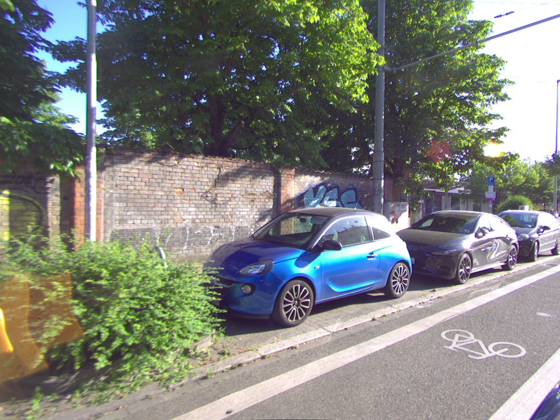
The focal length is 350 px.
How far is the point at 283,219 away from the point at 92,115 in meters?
3.65

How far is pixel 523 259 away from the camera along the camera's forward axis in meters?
10.1

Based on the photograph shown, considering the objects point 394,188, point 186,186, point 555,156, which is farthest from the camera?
point 555,156

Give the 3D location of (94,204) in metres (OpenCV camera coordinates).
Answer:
(-3.26, -0.10, 6.23)

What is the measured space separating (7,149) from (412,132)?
35.4 ft

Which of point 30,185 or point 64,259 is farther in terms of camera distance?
point 30,185

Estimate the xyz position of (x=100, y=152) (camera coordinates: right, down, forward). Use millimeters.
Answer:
(-3160, -979, 6250)

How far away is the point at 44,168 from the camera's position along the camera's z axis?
575 centimetres

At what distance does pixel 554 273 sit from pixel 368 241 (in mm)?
5718

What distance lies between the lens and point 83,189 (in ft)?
20.1

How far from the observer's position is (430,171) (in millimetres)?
17553

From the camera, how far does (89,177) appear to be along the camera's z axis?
593 centimetres

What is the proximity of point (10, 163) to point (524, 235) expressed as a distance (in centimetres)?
1244

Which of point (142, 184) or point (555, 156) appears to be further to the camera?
point (555, 156)

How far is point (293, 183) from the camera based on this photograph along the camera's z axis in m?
9.18

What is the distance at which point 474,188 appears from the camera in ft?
174

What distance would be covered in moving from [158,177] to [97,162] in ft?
3.64

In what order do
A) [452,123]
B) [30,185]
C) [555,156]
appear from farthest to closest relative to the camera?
[555,156] → [452,123] → [30,185]

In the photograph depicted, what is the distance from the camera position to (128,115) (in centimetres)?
723

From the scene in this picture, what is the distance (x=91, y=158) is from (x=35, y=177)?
880mm

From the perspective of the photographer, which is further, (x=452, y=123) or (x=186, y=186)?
(x=452, y=123)

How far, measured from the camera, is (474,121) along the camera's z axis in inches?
564

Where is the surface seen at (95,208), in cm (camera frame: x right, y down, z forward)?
(-322, -4, 618)
